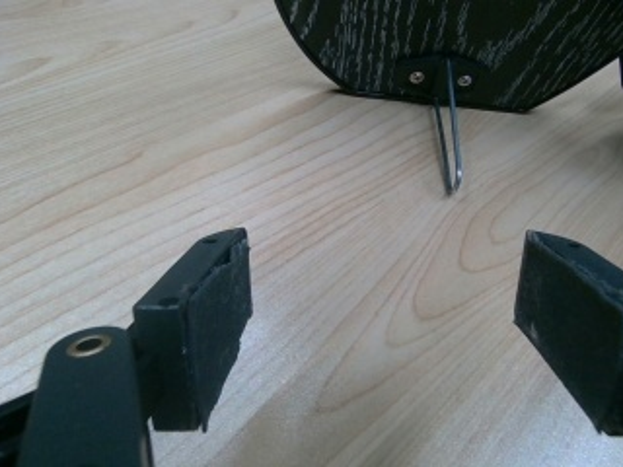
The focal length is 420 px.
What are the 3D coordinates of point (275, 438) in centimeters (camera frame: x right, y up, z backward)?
(-0.9, -5.5, -11.4)

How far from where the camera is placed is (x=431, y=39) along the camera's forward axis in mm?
191

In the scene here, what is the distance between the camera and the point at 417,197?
0.18 metres

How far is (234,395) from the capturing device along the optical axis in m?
0.12

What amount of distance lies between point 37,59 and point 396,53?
181 millimetres

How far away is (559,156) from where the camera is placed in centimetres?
20.6

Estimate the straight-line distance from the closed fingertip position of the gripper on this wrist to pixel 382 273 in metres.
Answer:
0.04

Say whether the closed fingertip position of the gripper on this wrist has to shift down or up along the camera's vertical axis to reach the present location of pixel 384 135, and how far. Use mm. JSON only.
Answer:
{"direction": "up", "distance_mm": 56}

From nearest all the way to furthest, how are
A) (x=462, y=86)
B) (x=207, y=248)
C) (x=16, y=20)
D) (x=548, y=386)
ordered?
1. (x=207, y=248)
2. (x=548, y=386)
3. (x=462, y=86)
4. (x=16, y=20)

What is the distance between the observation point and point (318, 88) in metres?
0.23

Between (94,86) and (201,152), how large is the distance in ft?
0.24

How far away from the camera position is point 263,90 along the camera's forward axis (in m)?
0.22

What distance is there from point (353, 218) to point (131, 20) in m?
0.20

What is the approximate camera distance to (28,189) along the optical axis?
0.545 feet

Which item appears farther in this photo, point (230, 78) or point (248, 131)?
point (230, 78)

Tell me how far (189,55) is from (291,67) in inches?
2.20

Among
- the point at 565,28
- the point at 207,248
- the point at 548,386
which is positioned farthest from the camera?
the point at 565,28

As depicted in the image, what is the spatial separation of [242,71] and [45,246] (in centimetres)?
13.5

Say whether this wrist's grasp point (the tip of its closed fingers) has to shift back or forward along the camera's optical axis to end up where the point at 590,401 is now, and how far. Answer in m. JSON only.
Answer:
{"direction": "back", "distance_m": 0.043}

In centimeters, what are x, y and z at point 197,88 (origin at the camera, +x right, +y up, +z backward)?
(-5.7, 7.3, -21.8)

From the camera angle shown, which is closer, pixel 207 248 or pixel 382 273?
pixel 207 248

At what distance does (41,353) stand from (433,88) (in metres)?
0.20

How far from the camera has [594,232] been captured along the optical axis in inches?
6.79

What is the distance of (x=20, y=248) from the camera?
0.488 feet

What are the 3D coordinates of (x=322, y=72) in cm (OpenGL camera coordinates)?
(0.6, 9.1, -23.9)

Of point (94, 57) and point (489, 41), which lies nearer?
point (489, 41)

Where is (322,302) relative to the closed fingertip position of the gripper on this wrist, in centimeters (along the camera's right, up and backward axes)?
(-1.4, -1.6, -3.0)
